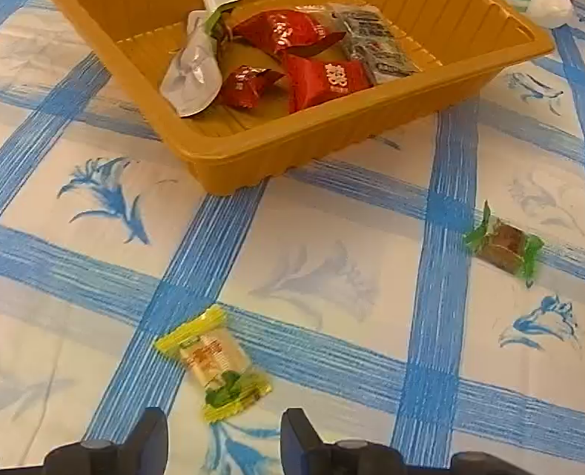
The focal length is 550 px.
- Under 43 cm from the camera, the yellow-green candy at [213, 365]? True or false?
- true
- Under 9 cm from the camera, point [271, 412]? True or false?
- false
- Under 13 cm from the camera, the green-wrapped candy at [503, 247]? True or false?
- false
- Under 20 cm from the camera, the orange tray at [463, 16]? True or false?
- false
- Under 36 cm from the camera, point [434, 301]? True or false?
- true
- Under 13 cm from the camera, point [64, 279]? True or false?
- false
